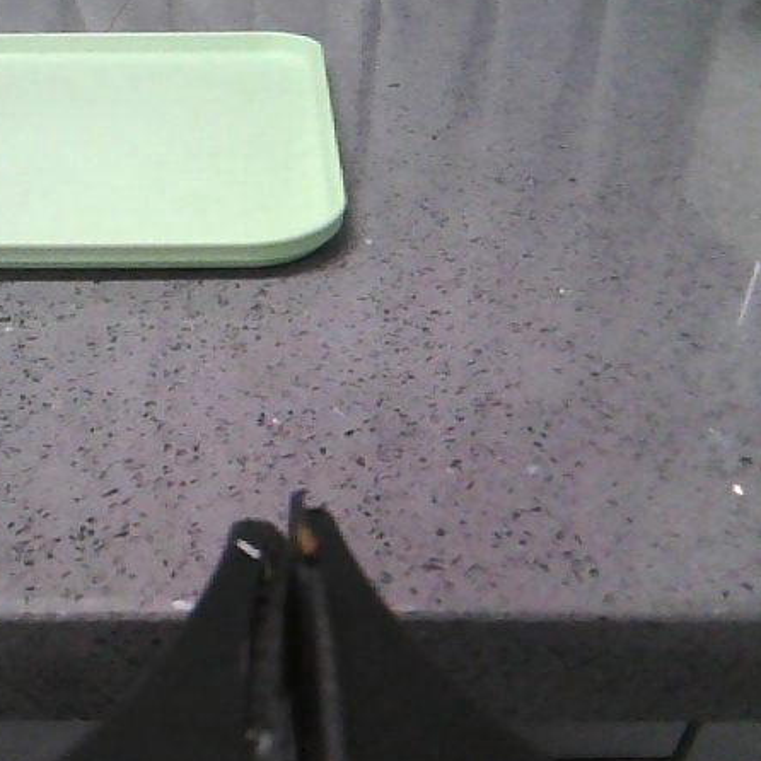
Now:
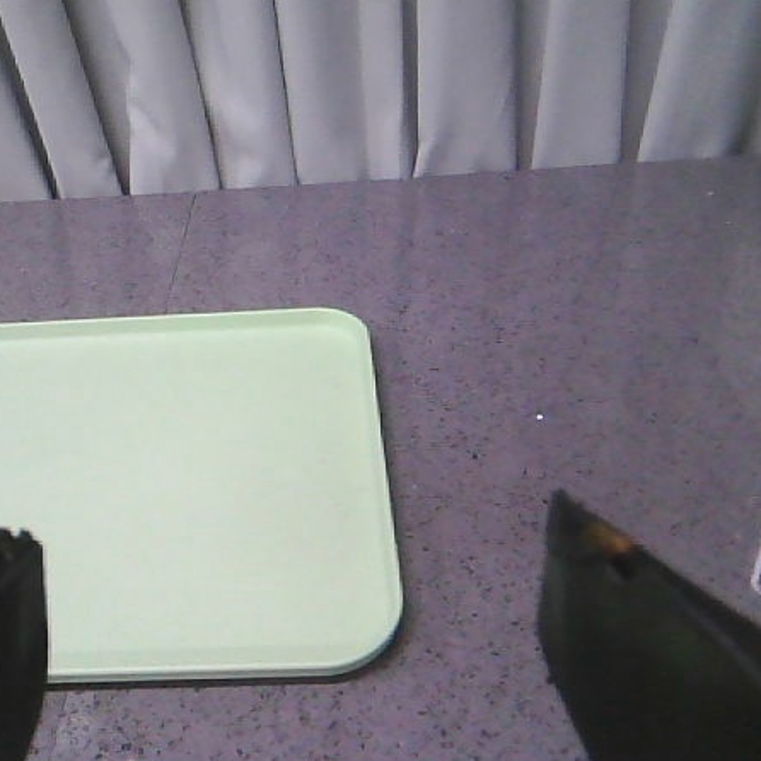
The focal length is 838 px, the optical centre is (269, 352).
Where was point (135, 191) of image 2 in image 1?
out of view
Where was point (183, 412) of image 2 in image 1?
[107, 98]
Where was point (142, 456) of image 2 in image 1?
[55, 123]
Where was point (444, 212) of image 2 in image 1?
out of view
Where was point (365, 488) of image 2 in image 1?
[310, 150]
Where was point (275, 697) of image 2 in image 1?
[190, 287]
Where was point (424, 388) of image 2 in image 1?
[380, 95]
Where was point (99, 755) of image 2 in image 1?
out of view
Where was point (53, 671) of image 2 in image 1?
out of view
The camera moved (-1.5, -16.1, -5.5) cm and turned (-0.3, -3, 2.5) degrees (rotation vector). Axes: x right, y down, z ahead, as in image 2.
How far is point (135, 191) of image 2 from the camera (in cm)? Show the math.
Match in image 1: out of view, so can't triangulate
Depth by eye ≈ 76.9 cm
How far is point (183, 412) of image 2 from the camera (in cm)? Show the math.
Match in image 1: (107, 98)
Lens distortion: small
Without the rotation = (107, 98) rotated by (0.3, 3, -2.5) degrees = (141, 102)
Disparity in y = 102 − 412 = -310 px
Pixels from centre = 102 − 352 = -250 px
Depth = (focal length × move down − pixels from centre × move ahead) / disparity = (838 × (-16.1) − (-250) × (-5.5)) / (-310) = (-13491.8 − 1375) / (-310) = -14866.8 / (-310) = 48.0 cm
